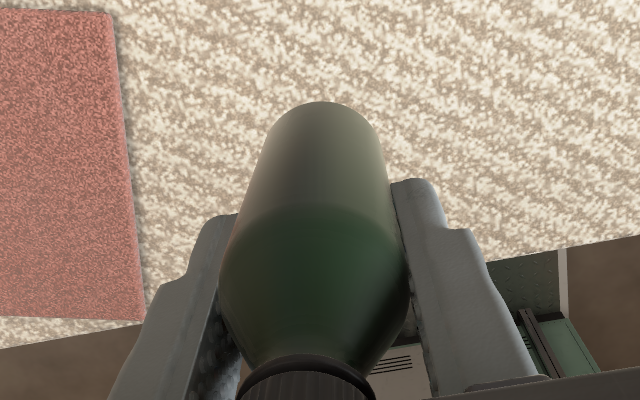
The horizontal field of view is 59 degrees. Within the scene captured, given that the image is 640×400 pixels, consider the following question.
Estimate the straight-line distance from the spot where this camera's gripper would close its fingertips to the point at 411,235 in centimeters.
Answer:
3.7

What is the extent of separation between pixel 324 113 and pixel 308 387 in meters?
0.104

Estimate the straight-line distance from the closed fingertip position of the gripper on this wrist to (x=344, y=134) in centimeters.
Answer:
2.6

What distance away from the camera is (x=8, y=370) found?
1.500 meters

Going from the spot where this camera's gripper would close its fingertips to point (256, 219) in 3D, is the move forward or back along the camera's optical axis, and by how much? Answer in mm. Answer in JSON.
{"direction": "back", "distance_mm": 41}

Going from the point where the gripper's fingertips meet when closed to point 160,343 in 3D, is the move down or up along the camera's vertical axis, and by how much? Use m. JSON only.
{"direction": "down", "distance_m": 0.019}

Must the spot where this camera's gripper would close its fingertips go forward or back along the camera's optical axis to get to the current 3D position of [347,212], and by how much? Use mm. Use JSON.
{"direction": "back", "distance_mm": 44}

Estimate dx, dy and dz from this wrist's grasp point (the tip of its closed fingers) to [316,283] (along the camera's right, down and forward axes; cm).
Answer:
(-0.1, 0.6, -5.5)

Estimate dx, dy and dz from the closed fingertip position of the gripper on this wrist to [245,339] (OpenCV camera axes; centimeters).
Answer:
(-1.3, 1.7, -5.3)

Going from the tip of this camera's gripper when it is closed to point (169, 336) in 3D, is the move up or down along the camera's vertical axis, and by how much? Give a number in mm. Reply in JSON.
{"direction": "down", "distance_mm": 18}

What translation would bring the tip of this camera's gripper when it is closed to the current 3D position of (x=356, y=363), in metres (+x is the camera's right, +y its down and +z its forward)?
(0.005, 0.019, -0.060)

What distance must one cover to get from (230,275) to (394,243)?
0.107 feet

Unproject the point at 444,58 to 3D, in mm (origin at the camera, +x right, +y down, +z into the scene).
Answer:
(91, -104, 417)

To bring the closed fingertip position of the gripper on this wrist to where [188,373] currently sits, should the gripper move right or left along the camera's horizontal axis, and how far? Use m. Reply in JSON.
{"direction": "left", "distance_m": 0.023}

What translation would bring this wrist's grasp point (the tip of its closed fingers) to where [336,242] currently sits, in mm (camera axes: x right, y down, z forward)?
(3, 0, -50)

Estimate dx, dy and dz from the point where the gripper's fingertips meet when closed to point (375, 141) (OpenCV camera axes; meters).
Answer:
(0.016, -0.025, 0.018)

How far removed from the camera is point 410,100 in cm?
43.2

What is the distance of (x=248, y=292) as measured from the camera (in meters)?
0.102

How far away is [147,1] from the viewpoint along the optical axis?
1.316 feet

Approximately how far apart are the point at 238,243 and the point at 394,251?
0.030 meters
